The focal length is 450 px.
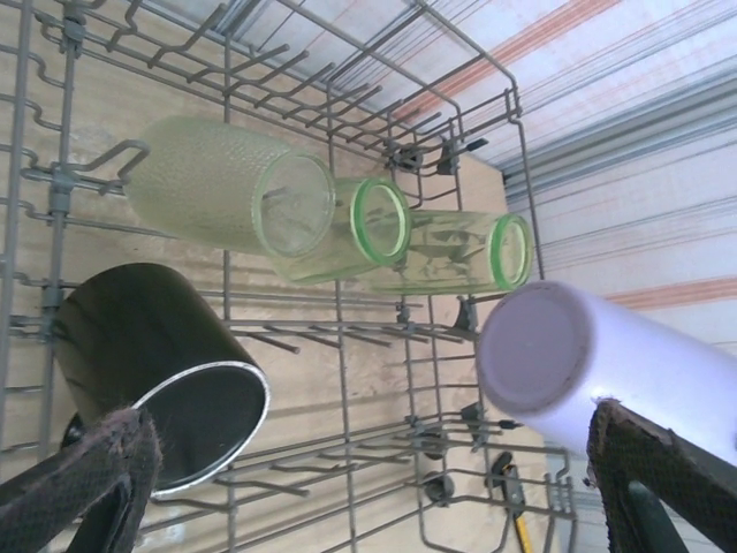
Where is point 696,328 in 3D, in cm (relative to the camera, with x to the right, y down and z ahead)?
(46.5, 7.7, 62.1)

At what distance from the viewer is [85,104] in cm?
31.6

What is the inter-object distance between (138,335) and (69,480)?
15.2cm

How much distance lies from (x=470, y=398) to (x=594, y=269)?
322mm

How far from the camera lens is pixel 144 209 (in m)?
0.266

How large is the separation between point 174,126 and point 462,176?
50.3 centimetres

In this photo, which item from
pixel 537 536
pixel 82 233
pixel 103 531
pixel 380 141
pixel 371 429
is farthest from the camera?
pixel 537 536

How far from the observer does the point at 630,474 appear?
0.080 metres

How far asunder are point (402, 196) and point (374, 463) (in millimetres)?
263

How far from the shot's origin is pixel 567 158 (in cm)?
74.5

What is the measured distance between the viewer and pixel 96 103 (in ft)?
1.053

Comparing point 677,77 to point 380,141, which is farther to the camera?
point 677,77

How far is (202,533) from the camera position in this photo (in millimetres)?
315

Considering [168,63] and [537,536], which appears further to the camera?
[537,536]

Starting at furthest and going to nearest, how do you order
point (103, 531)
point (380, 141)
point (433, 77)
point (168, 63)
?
point (433, 77), point (380, 141), point (168, 63), point (103, 531)

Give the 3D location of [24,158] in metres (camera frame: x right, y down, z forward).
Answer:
(-0.201, -0.068, 0.263)

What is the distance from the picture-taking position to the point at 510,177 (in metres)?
0.811

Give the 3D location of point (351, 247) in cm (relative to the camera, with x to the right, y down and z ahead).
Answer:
(-0.8, -1.8, 30.4)

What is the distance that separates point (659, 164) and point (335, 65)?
51.0 centimetres

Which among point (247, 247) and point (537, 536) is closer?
point (247, 247)

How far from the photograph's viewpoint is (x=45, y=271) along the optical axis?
0.898ft

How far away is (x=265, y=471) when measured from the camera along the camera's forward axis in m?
0.359

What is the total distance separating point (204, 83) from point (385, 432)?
0.368 meters
